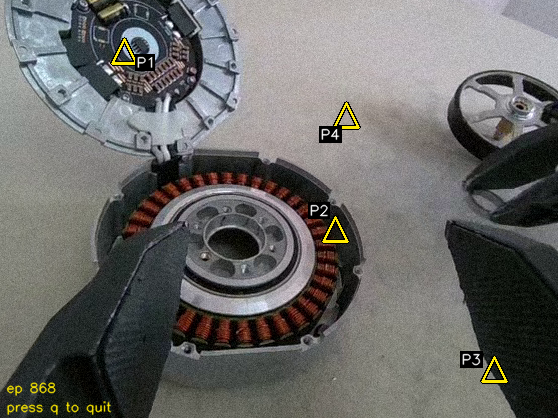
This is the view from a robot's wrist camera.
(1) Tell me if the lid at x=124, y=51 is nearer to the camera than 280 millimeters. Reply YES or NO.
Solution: YES
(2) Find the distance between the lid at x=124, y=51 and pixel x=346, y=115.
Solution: 140 millimeters
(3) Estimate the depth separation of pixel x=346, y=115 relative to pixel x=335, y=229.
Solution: 90 millimeters
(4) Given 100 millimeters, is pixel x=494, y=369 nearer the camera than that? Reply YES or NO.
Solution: YES
